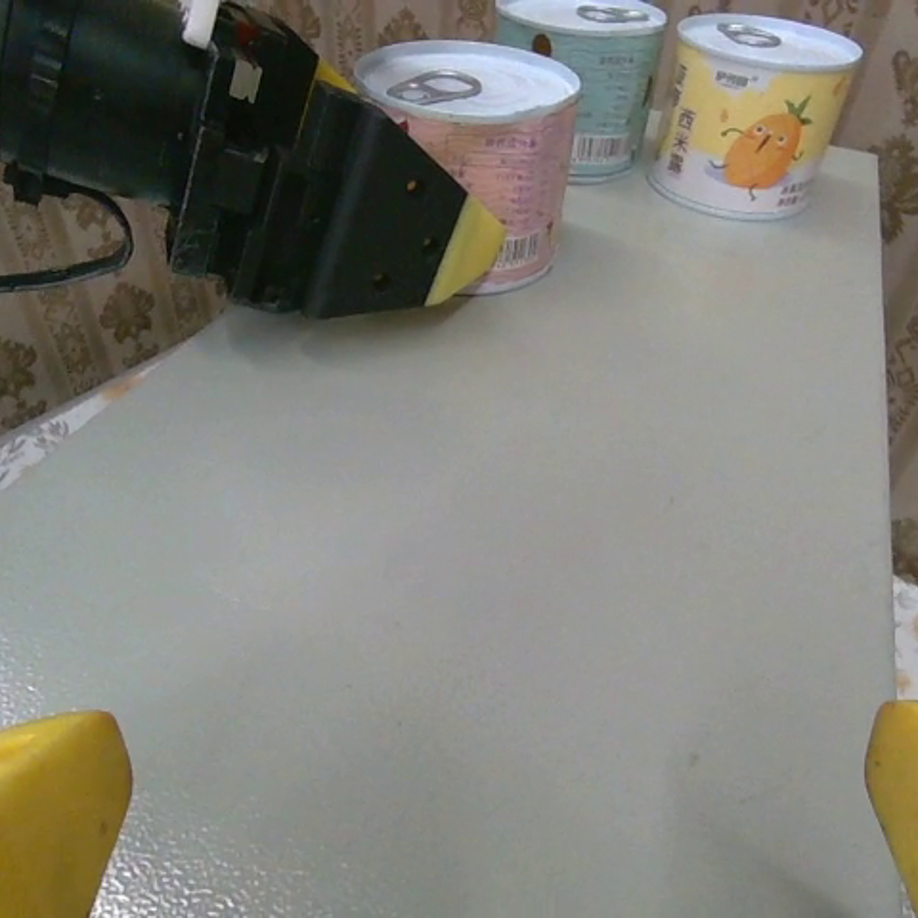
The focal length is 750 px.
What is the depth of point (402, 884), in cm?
12.2
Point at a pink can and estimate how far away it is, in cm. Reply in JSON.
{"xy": [454, 146], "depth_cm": 22.9}
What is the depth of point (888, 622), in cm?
16.8
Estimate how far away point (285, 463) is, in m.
0.194
